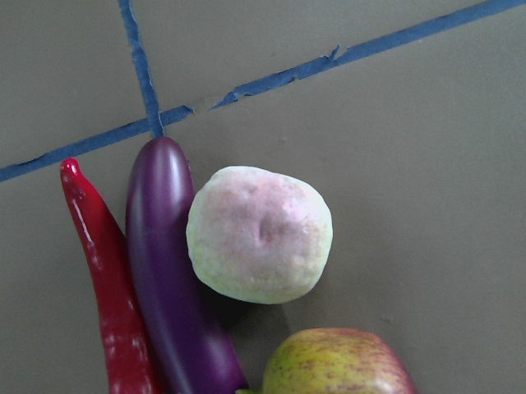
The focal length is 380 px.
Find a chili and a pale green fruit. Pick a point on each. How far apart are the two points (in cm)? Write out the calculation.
Chili: at (107, 279), depth ≈ 23.1 cm
Pale green fruit: at (259, 234), depth ≈ 18.1 cm
Gap in the image plane ≈ 9.9 cm
Depth gap = 23.1 - 18.1 = 5.0 cm
Total distance = sqrt(gap in the image plane^2 + depth gap^2) = sqrt(9.9^2 + 5.0^2) = 11.1 cm
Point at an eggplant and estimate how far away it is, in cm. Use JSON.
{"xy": [168, 271], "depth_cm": 21.3}
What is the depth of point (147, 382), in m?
0.216
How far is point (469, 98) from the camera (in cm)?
23.7
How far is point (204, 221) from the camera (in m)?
0.188
